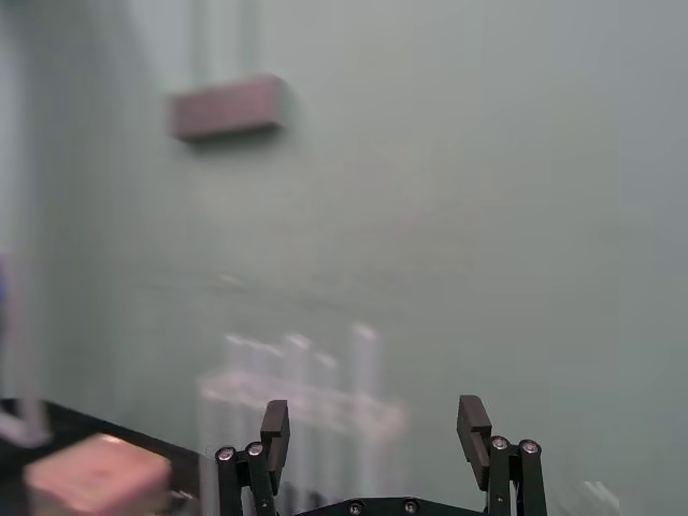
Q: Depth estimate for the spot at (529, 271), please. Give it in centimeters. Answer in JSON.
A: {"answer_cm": 59.8}
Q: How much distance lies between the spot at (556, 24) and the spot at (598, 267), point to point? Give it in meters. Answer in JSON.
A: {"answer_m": 0.331}
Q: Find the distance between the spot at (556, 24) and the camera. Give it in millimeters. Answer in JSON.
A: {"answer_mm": 564}
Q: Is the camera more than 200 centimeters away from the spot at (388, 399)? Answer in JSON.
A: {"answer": false}
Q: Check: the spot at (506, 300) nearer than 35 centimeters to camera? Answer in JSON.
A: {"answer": false}
